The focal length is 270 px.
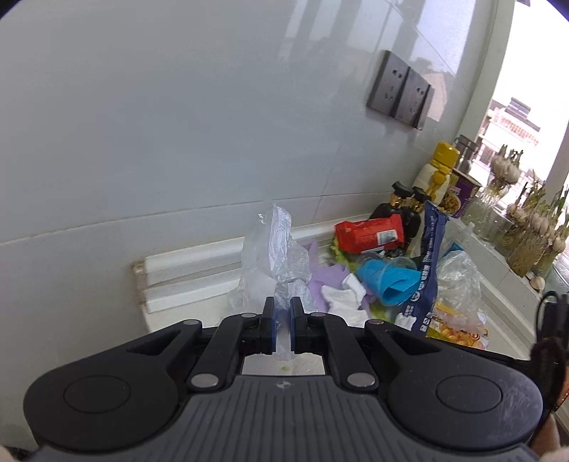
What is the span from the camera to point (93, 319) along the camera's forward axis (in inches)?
9.33

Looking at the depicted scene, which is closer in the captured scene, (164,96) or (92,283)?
(164,96)

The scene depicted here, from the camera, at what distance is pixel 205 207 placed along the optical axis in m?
0.257

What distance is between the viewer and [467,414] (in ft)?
0.119

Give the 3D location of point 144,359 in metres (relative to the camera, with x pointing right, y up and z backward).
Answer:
(-0.040, -0.036, -0.061)

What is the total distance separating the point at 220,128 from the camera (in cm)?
21.4

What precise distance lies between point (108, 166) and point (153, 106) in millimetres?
61

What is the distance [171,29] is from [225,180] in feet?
0.514

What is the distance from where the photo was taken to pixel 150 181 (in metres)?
0.204

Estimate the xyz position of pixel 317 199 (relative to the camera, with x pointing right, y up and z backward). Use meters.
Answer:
(0.047, 0.051, -0.360)

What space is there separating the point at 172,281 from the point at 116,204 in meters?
0.113

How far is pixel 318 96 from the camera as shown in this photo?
251 mm

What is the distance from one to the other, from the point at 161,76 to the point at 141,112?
3.2 cm

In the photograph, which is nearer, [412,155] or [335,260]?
[335,260]

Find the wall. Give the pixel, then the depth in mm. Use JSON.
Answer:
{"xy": [142, 142], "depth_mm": 178}

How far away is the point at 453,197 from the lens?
18.80 inches

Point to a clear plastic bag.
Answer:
(273, 256)

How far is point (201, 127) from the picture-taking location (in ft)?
0.666

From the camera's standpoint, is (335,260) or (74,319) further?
(335,260)
